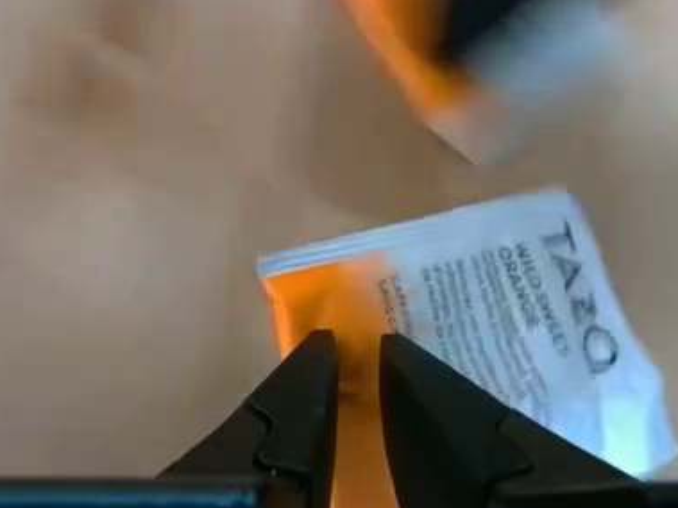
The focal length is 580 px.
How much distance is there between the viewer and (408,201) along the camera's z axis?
0.13 metres

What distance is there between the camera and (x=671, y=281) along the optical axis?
0.16 m

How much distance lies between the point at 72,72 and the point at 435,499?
0.09 metres

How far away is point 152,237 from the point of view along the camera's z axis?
0.10 metres

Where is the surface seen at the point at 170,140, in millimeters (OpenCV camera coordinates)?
(-32, -21, 108)

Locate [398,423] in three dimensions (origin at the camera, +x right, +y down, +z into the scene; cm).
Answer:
(0.9, 2.6, 9.1)

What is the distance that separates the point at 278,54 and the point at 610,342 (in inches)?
4.08

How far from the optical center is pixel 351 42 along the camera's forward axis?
132 mm

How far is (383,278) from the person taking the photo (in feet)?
0.39

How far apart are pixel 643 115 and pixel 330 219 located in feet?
0.36

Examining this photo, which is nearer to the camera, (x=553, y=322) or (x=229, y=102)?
(x=229, y=102)

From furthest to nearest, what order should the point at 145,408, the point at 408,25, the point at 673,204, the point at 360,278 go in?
the point at 673,204 → the point at 408,25 → the point at 360,278 → the point at 145,408

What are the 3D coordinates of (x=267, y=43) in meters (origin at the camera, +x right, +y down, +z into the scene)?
(-0.015, -0.044, 0.122)

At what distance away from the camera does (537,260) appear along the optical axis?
13.7cm

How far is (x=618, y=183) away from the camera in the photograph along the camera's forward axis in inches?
6.28

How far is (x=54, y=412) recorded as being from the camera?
8.9 cm

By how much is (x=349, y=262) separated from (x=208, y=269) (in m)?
0.03

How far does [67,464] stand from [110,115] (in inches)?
2.37

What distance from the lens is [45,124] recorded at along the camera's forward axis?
9.9 centimetres

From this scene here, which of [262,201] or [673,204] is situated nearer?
[262,201]

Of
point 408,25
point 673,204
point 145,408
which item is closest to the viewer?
point 145,408

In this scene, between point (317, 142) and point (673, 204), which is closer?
point (317, 142)

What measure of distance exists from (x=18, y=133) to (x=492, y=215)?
99 mm
